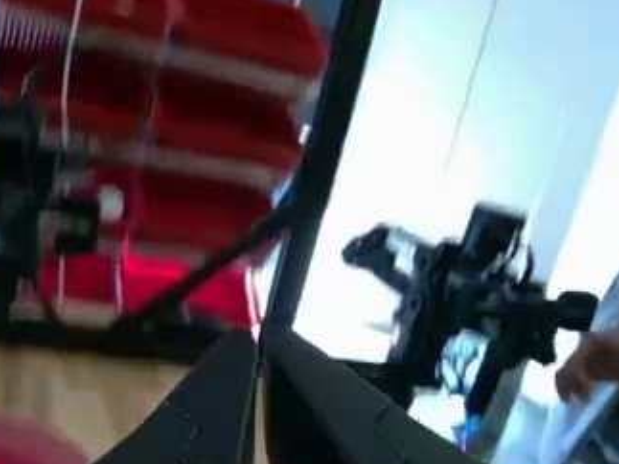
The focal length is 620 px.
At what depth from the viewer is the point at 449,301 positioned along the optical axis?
37.80 inches

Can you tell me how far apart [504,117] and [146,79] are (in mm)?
1429

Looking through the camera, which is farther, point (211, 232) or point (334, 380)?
point (211, 232)

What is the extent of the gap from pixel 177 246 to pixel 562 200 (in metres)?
1.615

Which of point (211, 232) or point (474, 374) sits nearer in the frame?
point (474, 374)

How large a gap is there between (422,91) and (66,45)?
1361 millimetres

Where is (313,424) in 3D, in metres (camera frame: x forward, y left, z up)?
(0.072, 0.000, -0.022)

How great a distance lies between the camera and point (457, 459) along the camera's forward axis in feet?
0.215

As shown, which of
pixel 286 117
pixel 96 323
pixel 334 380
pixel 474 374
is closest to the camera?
pixel 334 380

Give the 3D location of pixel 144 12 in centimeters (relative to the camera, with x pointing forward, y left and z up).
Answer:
(234.3, 63.6, 84.8)

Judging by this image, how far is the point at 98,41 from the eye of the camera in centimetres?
228.8

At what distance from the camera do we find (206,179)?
273.6 centimetres

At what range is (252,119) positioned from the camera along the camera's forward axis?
8.966ft

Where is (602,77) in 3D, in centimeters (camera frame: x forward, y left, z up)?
(274.5, -114.8, 61.4)

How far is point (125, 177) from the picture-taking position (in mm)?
2500

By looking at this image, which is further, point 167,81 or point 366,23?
point 167,81

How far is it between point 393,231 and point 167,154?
1553mm

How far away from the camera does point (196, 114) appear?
8.457 ft

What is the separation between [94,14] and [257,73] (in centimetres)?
71.0

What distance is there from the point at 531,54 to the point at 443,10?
1.368ft

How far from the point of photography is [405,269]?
3.644 ft

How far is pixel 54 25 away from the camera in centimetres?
218.0

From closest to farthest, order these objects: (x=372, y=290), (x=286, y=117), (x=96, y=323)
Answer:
(x=96, y=323) → (x=372, y=290) → (x=286, y=117)
